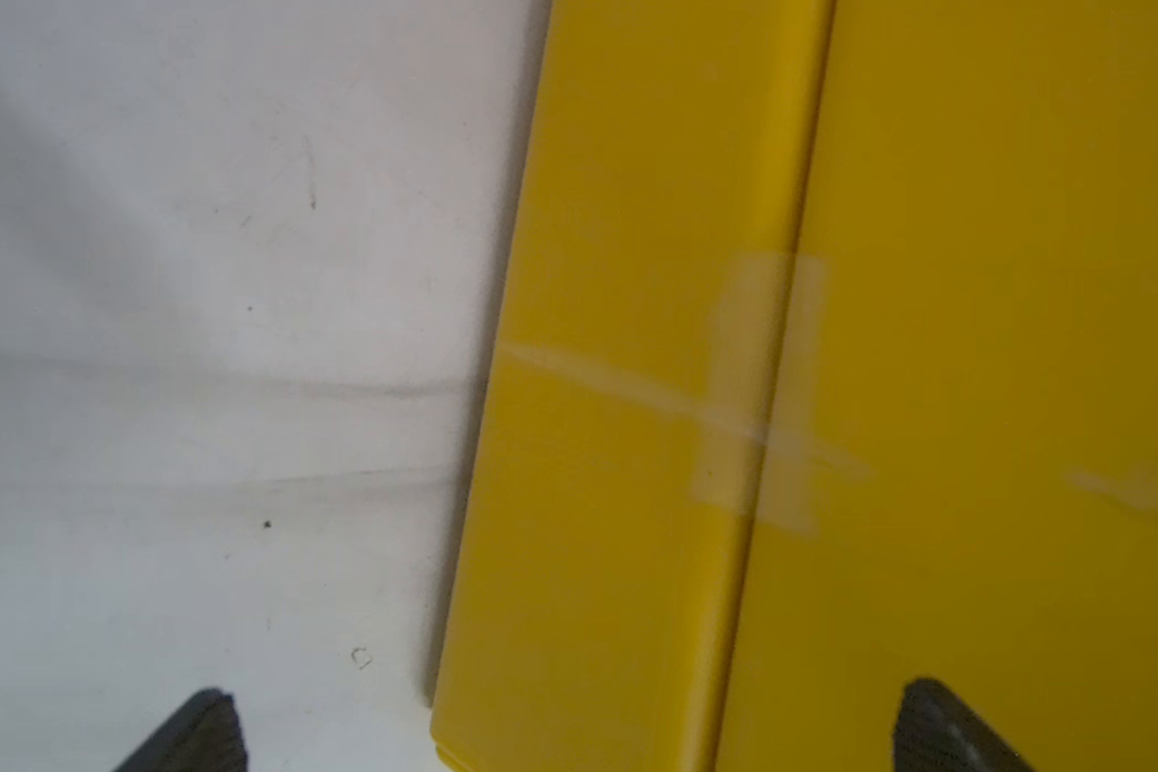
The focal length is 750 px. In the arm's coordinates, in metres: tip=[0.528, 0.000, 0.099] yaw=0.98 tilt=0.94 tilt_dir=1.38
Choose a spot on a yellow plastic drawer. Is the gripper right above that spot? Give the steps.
Yellow plastic drawer: at (606, 524)
Going straight down, the gripper lands at: (223, 529)
Offset right in the image ≈ 0.053 m
Offset up in the image ≈ -0.004 m
Image right, in the arm's axes = (cos(yaw), sin(yaw)) = (cos(0.98), sin(0.98)) = (0.557, 0.830)
Image up, in the arm's axes = (-sin(yaw), cos(yaw)) = (-0.830, 0.557)
Move = offset right × image right + offset up × image up = 0.053 × (0.557, 0.830) + (-0.004) × (-0.830, 0.557) = (0.033, 0.042) m
Target = tip + move = (0.528, 0.000) + (0.033, 0.042) = (0.561, 0.042) m
Distance to move = √(0.033² + 0.042²) = 0.053 m
Lined up (within 0.02 m)? 0.053 ≥ 0.02, so no
